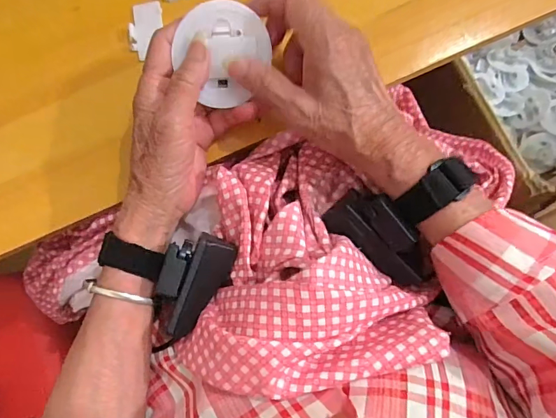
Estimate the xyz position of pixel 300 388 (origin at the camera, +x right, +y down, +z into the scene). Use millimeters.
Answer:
(12, 100, 235)

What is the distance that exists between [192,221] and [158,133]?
0.082 meters

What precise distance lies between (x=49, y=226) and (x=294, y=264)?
209 millimetres

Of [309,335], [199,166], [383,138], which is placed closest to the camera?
[309,335]

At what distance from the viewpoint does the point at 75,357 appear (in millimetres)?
251

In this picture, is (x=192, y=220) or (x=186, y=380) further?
(x=192, y=220)

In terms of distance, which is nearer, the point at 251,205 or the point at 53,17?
the point at 251,205

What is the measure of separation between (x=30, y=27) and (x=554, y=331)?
42.7 centimetres

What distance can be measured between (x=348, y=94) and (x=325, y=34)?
3.8cm

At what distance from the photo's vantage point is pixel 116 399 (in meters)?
0.253

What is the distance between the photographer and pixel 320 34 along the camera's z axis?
0.260 meters

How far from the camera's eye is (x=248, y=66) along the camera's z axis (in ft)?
0.923

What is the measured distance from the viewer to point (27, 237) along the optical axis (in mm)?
325

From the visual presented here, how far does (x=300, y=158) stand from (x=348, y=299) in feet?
0.397

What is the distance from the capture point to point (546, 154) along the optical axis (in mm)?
763

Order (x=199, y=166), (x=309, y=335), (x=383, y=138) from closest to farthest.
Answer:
(x=309, y=335)
(x=383, y=138)
(x=199, y=166)

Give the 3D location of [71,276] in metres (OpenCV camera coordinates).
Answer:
(-0.171, 0.056, 0.328)

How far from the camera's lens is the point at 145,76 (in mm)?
280

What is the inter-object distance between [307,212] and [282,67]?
0.111 m

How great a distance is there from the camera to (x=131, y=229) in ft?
0.892

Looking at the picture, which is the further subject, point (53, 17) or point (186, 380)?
point (53, 17)

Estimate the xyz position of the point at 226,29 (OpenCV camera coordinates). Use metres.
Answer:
(-0.036, -0.120, 0.285)

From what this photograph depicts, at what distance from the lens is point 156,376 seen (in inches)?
11.54
